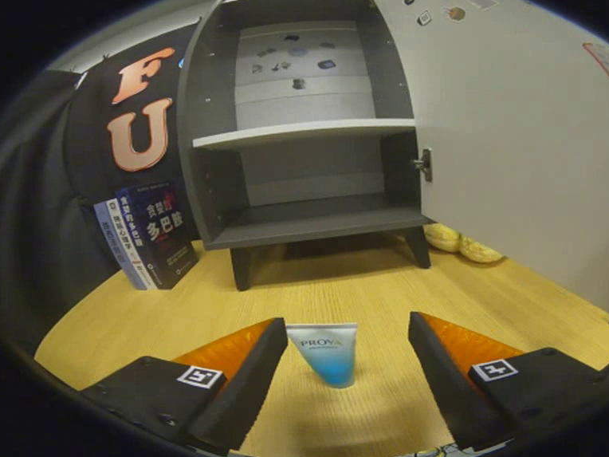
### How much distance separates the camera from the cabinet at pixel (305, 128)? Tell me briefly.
The cabinet at pixel (305, 128) sits about 0.360 m away.

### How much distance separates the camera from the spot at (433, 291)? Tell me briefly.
The spot at (433, 291) sits about 0.329 m away.

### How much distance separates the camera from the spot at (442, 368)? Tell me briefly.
The spot at (442, 368) sits about 0.076 m away.

